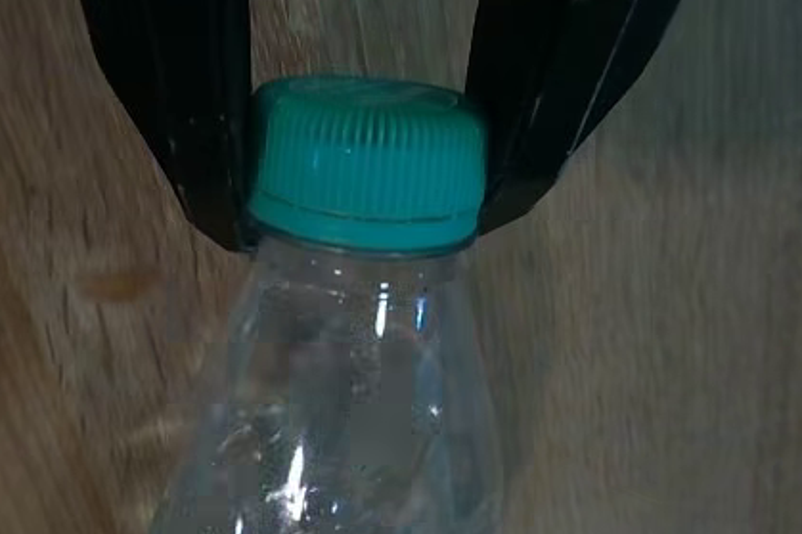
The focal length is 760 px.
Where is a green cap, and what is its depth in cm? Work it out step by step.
Position in the image: (372, 163)
Edges: (260, 155), (483, 174)
Span in the image = sqrt((483 - 260)^2 + (174 - 155)^2) = 224 px
True span ≈ 2.4 cm
Distance from the camera = focal length * true span / span in the image = 760 * 2.4 / 224 = 8.1 cm
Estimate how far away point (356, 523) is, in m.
0.108
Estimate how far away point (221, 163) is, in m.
0.083
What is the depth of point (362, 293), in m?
0.086
